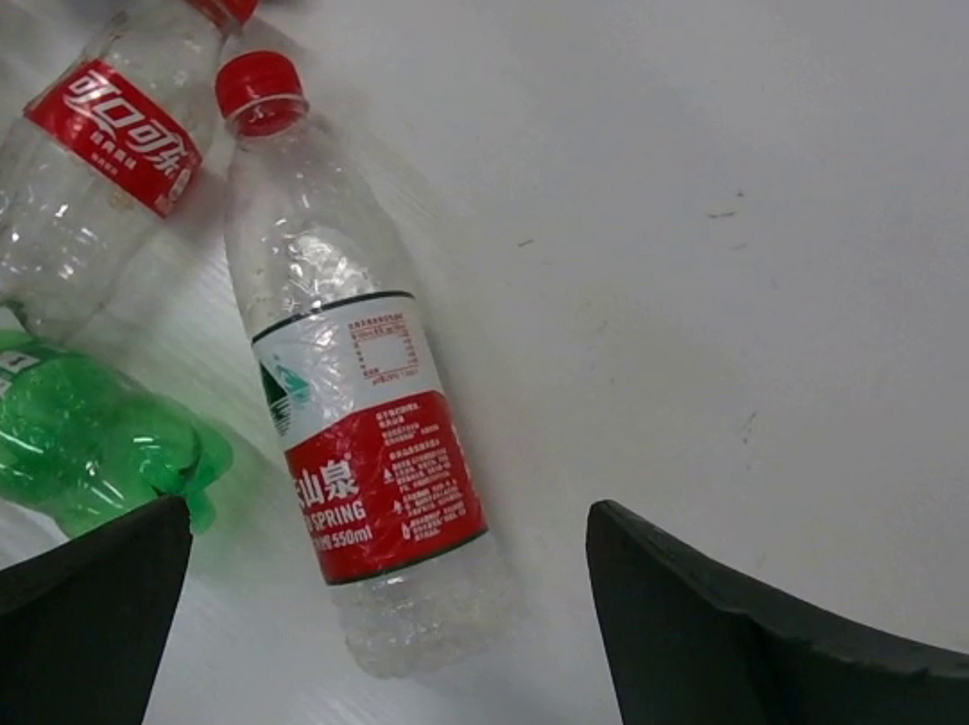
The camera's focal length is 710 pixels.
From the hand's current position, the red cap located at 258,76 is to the left.
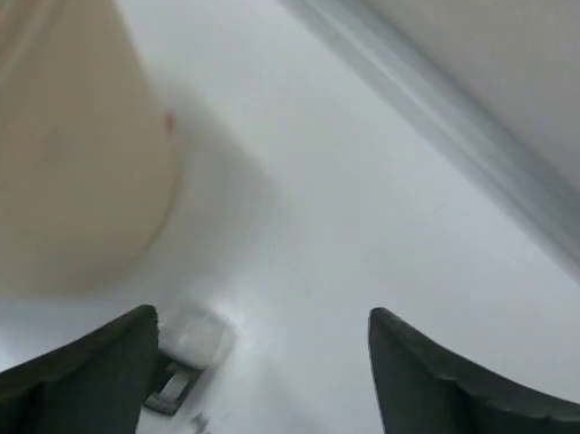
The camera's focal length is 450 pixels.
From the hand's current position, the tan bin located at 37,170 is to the left.
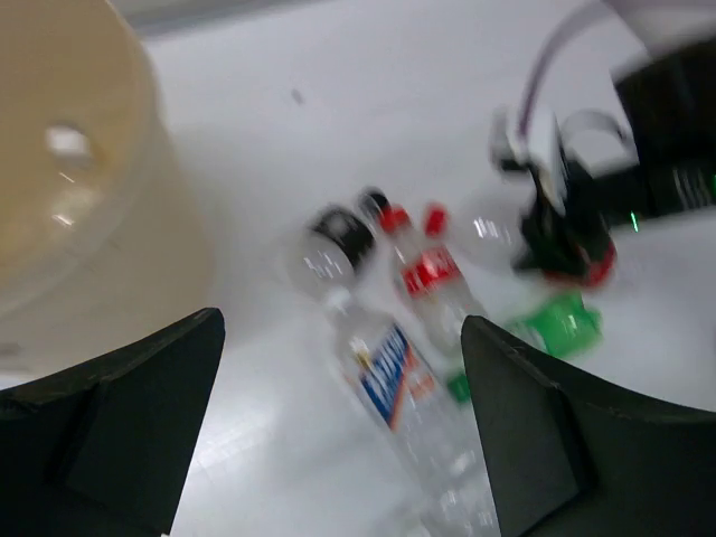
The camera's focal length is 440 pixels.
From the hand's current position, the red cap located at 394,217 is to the right.
